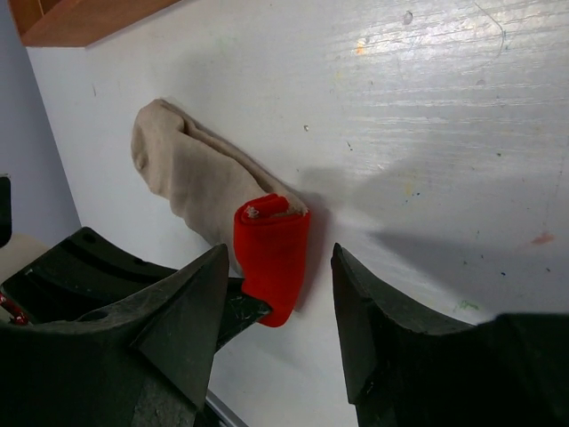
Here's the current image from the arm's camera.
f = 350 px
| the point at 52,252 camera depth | 18.5 centimetres |
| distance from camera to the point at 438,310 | 14.5 centimetres |
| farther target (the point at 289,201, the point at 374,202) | The point at 289,201 |
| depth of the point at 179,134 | 21.9 centimetres |
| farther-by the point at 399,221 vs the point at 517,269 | 2.7 centimetres |
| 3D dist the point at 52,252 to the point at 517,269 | 21.6 centimetres |
